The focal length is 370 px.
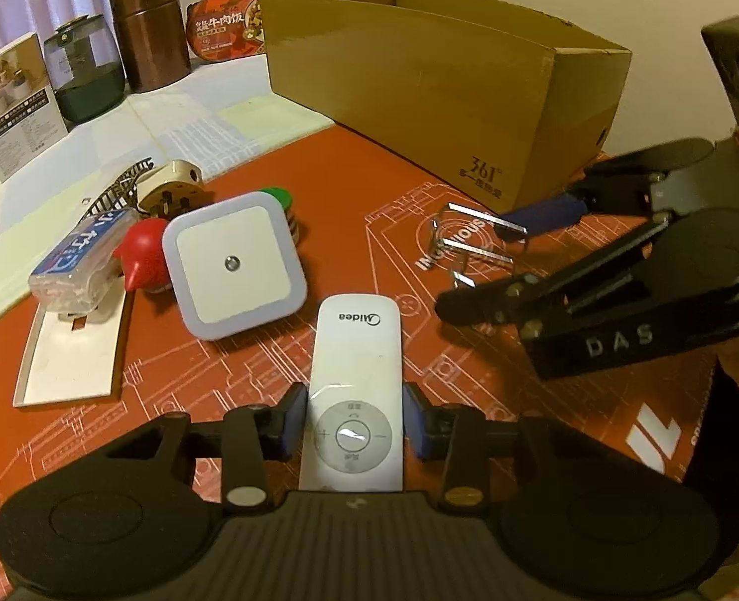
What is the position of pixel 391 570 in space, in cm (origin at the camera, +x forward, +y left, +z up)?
(4.4, -0.4, -3.9)

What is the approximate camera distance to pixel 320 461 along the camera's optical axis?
0.446 ft

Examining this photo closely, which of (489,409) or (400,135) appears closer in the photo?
(489,409)

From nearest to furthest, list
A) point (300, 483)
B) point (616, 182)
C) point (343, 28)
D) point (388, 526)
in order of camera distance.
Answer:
point (388, 526) < point (300, 483) < point (616, 182) < point (343, 28)

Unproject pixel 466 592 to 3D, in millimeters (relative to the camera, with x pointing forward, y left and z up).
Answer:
(39, -14, -41)

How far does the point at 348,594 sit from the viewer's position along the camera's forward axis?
39 mm

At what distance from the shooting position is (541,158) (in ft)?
0.723

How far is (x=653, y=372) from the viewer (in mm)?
180

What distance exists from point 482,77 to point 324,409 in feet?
0.699

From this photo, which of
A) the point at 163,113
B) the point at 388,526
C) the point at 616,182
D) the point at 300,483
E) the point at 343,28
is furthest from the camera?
the point at 163,113

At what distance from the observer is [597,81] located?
0.210 meters

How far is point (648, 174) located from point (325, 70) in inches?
11.44

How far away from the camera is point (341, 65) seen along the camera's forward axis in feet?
0.932

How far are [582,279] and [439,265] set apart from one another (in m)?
0.122

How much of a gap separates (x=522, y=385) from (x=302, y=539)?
6.22 inches

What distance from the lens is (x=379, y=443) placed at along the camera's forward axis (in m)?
0.140

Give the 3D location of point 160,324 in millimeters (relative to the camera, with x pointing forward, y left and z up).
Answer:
(198, 125, -15)

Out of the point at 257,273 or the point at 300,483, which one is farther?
the point at 257,273

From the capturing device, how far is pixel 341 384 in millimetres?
156

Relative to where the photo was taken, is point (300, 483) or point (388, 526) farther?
point (300, 483)

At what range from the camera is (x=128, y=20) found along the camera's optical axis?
0.344 m

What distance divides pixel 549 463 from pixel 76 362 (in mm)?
246

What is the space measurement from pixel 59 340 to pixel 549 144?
0.358 m
